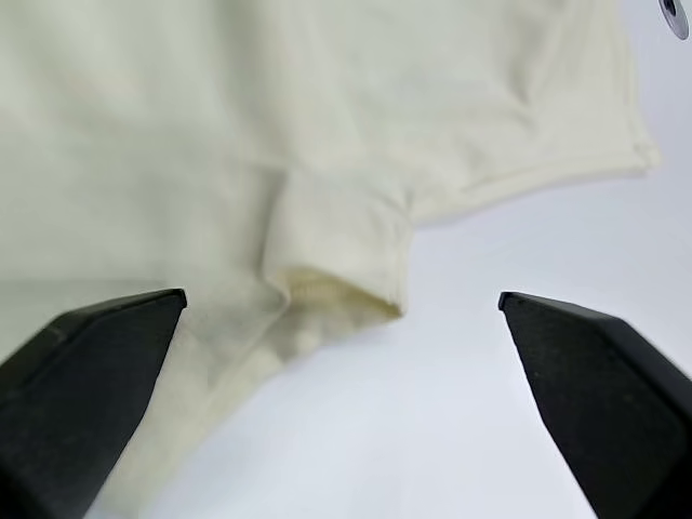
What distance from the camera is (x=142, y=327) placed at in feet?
0.267

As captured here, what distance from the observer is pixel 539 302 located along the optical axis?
0.082 m

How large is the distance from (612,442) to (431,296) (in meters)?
0.099

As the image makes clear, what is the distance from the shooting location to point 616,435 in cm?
5.9

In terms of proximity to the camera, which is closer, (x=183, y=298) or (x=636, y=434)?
(x=636, y=434)

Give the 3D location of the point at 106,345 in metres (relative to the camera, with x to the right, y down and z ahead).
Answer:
(-0.049, 0.014, 0.068)

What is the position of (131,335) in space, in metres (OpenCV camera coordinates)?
(-0.050, 0.014, 0.078)

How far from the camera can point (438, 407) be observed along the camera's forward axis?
0.146m

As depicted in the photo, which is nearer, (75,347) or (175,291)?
(75,347)

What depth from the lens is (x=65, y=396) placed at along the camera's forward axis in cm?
5.8

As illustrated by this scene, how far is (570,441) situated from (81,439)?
0.098m

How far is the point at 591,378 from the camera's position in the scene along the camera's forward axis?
0.212 ft

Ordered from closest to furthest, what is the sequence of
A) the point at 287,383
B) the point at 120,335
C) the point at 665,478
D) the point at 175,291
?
the point at 665,478, the point at 120,335, the point at 175,291, the point at 287,383

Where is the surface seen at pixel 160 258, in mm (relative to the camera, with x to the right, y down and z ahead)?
(-68, -6, 121)

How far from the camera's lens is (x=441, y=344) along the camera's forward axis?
0.152 m

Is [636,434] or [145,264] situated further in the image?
[145,264]

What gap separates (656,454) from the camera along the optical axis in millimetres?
51

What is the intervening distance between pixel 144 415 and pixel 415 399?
10.3cm

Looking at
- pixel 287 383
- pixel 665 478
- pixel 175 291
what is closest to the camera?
pixel 665 478

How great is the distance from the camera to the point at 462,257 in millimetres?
166
